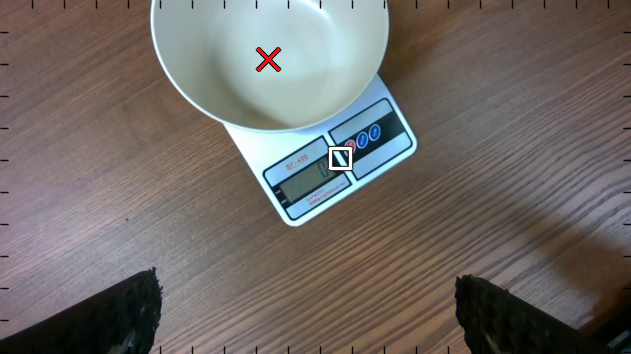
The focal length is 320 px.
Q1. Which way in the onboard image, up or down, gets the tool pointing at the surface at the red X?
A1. up

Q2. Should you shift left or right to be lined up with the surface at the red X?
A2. left

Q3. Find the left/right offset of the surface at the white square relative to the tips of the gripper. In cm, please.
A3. 2.4 right

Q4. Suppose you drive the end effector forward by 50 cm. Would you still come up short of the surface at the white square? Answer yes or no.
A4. no

